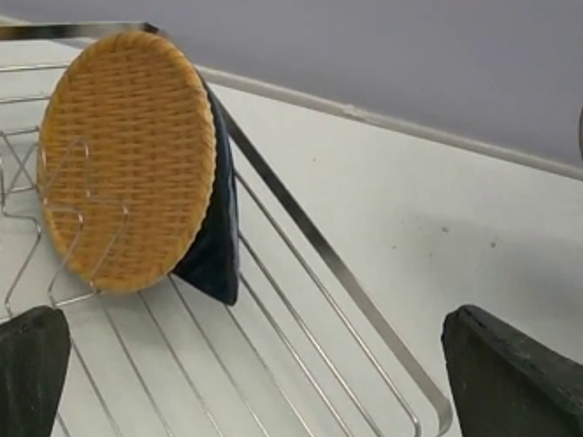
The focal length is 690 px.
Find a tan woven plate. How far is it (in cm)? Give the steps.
Pixel: (127, 134)
Edge pixels: (127, 32), (127, 290)
Span in the image = 290 − 32 = 258 px
Physical span ≈ 17.2 cm
Distance = focal length × physical span ÷ span in the image = 690 × 17.2 ÷ 258 = 46.0 cm
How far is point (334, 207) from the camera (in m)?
0.68
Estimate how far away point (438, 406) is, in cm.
43.5
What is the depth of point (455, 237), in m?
0.72
